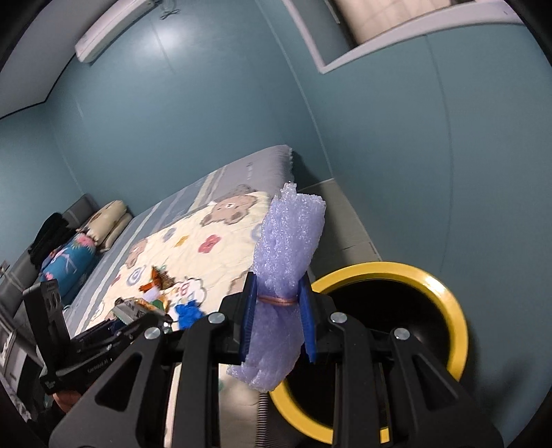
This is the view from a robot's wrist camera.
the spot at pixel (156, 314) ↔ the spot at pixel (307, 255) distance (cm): 18
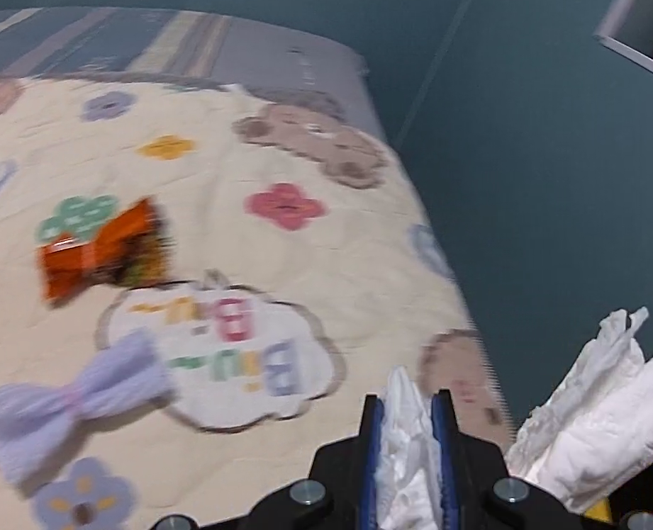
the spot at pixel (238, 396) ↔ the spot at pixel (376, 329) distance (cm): 14
